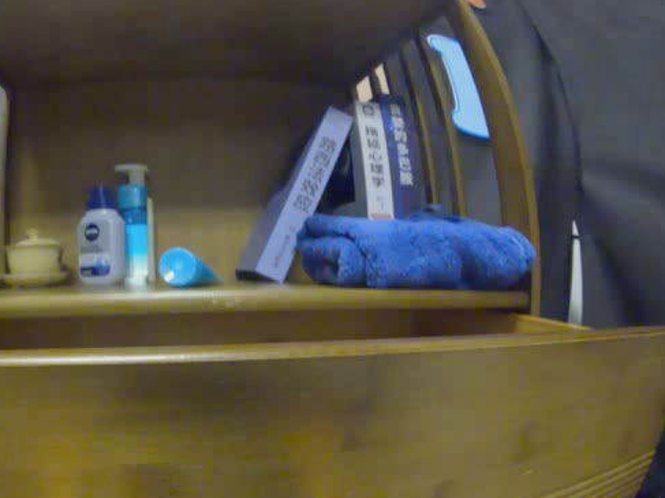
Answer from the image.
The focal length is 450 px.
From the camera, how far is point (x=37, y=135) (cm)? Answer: Roughly 53.1 cm from the viewpoint.
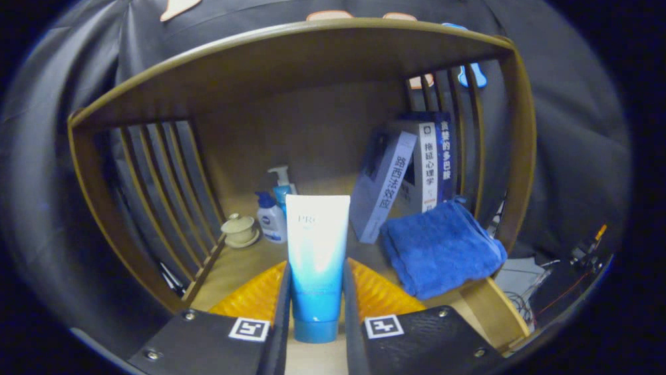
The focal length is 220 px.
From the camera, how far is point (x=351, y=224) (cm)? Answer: Roughly 50.4 cm from the viewpoint.
